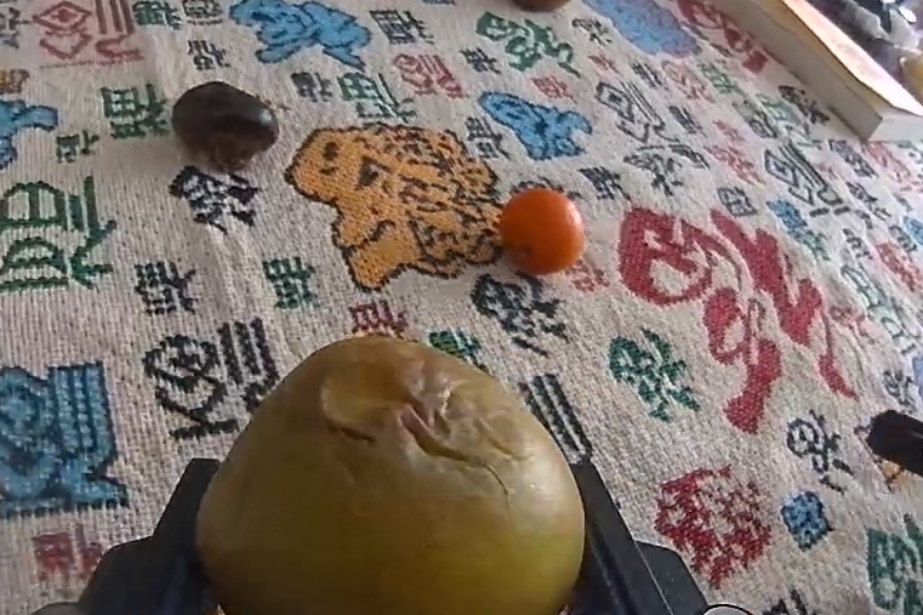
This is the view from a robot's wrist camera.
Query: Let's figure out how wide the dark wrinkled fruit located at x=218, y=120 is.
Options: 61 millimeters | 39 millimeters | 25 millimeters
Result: 39 millimeters
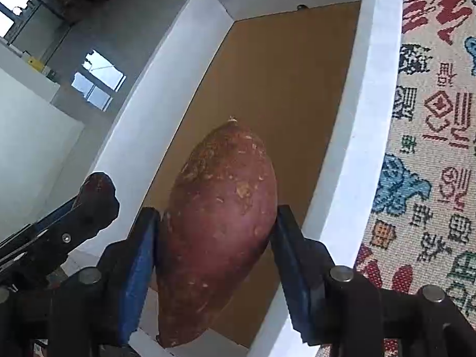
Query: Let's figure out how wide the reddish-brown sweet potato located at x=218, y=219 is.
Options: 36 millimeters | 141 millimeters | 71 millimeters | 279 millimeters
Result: 36 millimeters
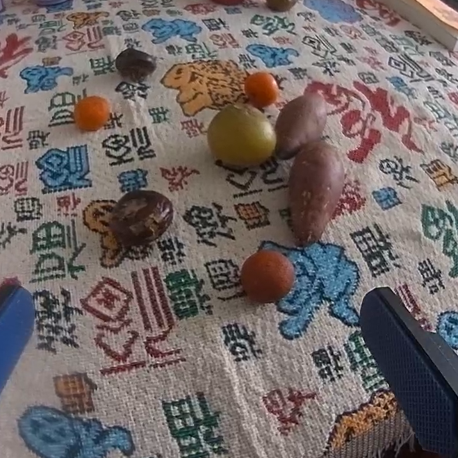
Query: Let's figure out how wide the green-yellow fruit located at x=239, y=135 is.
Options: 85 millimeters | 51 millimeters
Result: 51 millimeters
